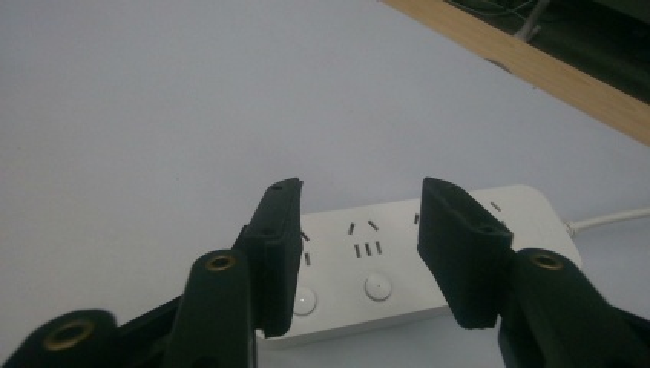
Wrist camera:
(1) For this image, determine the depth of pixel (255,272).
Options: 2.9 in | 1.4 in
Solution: 2.9 in
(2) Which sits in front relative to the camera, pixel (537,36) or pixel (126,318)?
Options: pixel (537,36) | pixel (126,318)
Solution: pixel (126,318)
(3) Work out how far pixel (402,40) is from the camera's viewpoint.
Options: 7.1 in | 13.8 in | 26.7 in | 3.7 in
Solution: 13.8 in
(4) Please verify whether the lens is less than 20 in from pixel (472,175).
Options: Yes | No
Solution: Yes
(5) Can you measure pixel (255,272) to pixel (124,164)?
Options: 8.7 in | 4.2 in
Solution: 8.7 in
